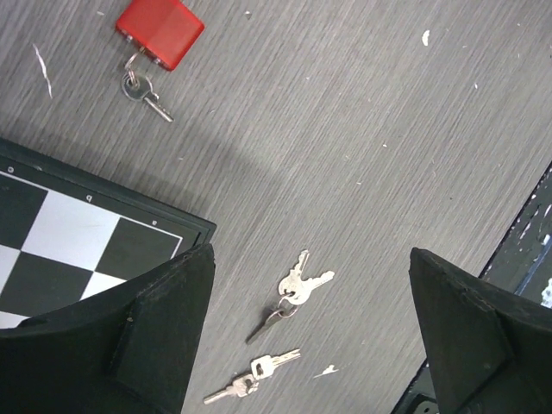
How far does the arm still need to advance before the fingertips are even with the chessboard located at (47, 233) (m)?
~0.033 metres
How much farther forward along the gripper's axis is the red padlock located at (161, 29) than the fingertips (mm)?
~111 millimetres
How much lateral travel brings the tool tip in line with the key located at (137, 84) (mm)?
97 millimetres to the left
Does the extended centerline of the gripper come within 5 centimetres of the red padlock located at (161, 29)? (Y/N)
N
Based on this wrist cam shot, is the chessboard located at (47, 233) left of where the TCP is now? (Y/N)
Y
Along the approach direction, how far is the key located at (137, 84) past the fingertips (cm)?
~10.4 centimetres
